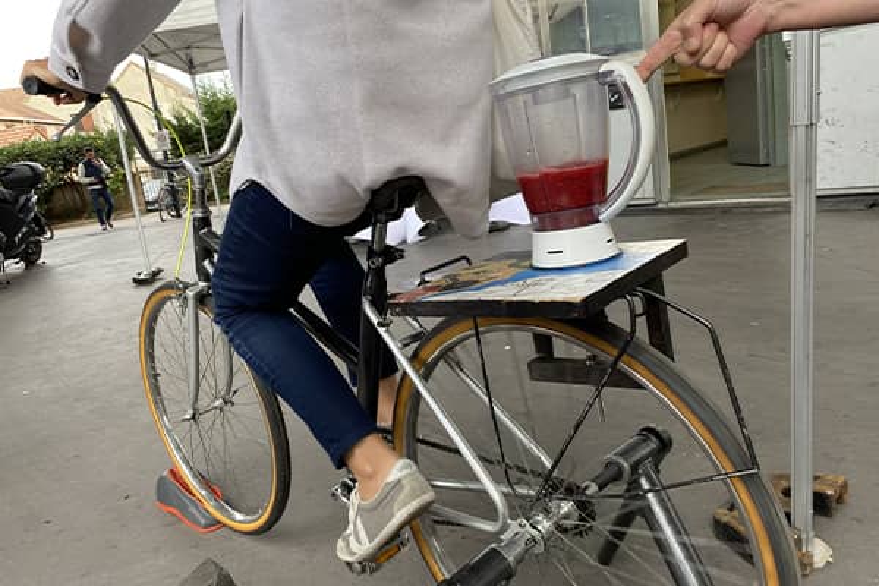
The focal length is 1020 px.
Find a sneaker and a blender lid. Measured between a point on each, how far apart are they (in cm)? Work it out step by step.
Sneaker: at (384, 513), depth ~ 181.8 cm
Blender lid: at (547, 72), depth ~ 172.0 cm
Offset in the image plane ~ 81.4 cm
Depth offset = 181.8 - 172.0 = 9.8 cm
Total distance = sqrt(offset in the image plane**2 + depth offset**2) = sqrt(81.4**2 + 9.8**2) = 82.0 cm
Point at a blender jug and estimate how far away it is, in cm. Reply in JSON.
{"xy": [572, 151], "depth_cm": 180.9}
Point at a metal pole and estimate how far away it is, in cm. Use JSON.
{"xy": [803, 268], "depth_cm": 193.9}
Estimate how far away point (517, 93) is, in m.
1.76
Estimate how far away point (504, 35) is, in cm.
185.8
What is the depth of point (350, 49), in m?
1.65
